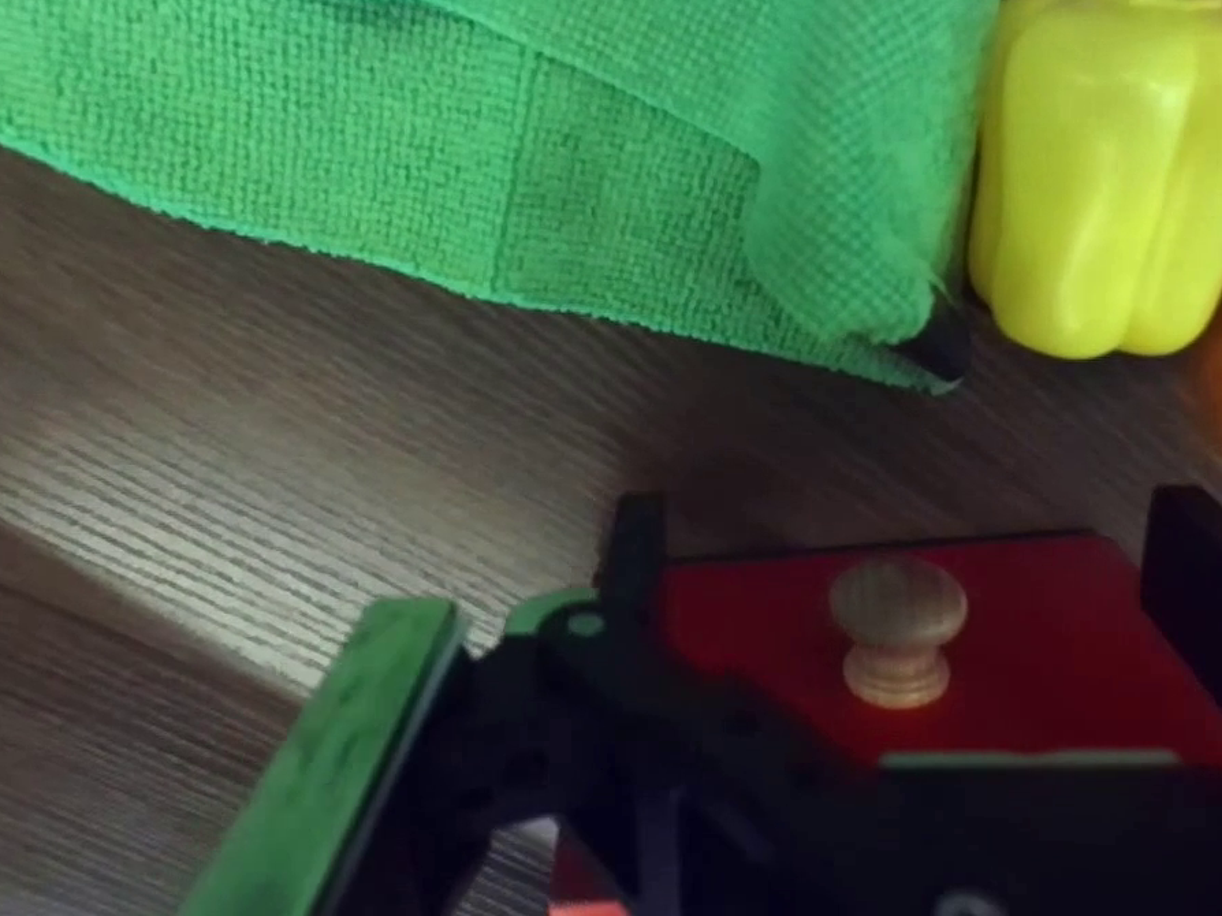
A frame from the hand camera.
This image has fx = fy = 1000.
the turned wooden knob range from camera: 0.149 m
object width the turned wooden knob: 0.016 m
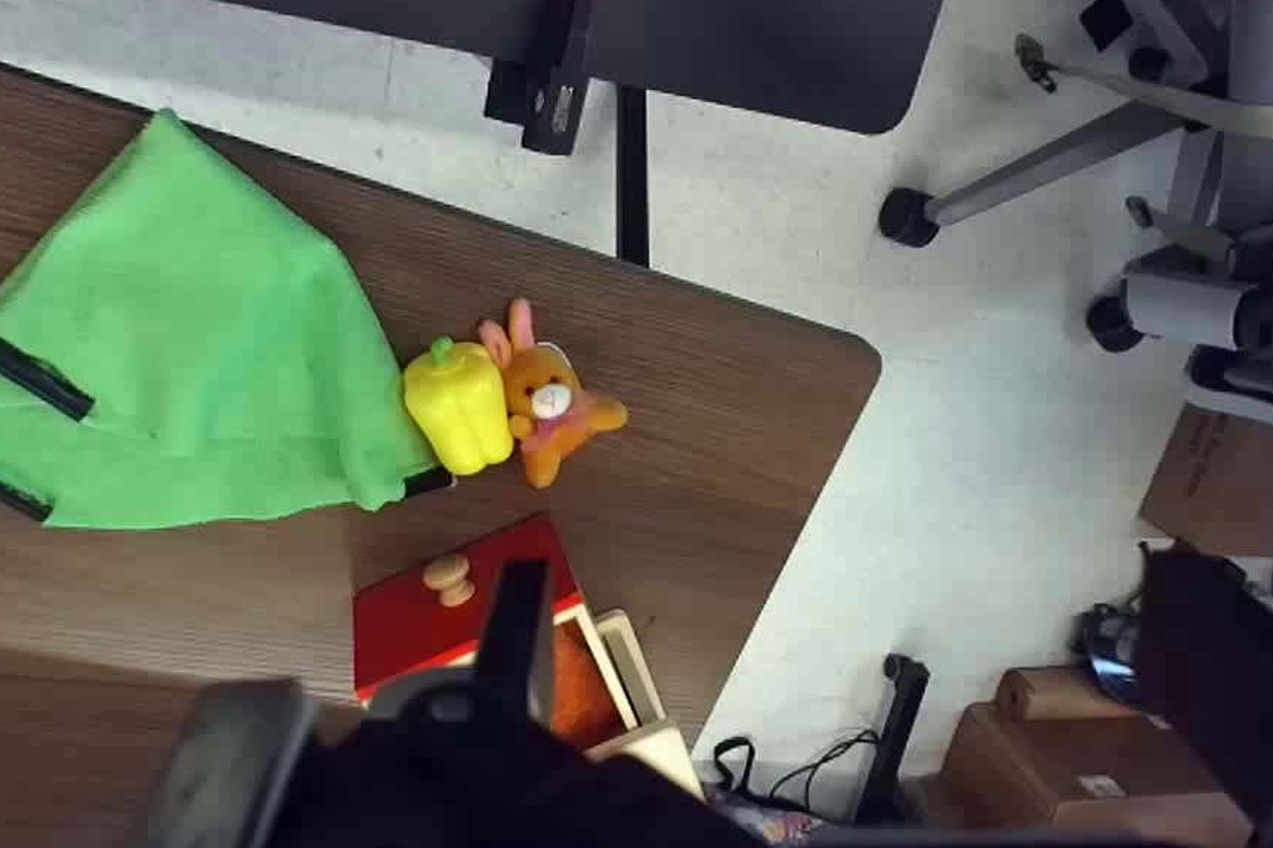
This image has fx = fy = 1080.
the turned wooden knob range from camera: 0.527 m
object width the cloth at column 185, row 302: 0.163 m
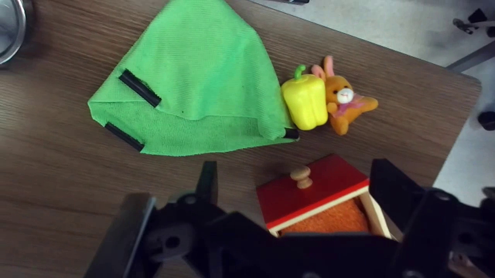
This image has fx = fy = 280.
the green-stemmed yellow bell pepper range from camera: 0.295 m
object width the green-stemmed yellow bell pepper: 0.042 m
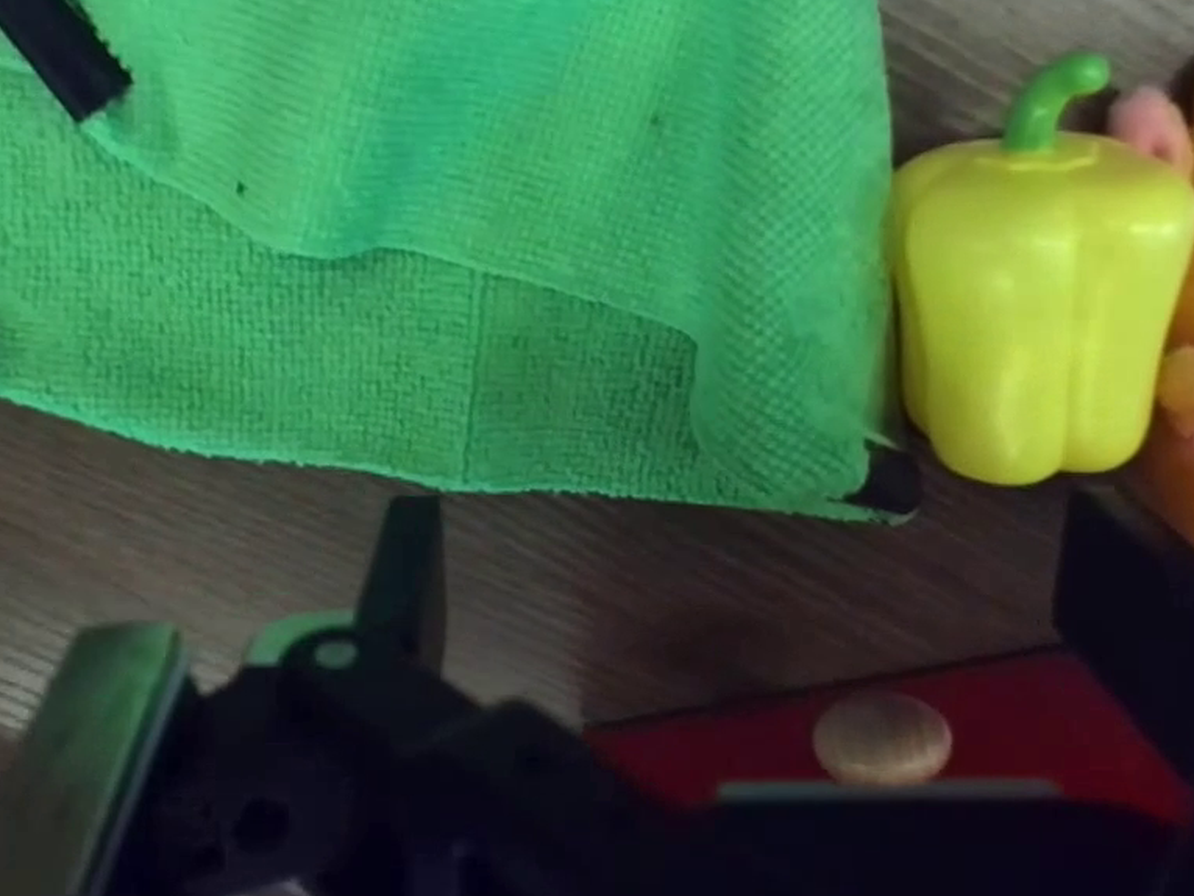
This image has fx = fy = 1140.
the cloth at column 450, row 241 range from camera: 0.216 m
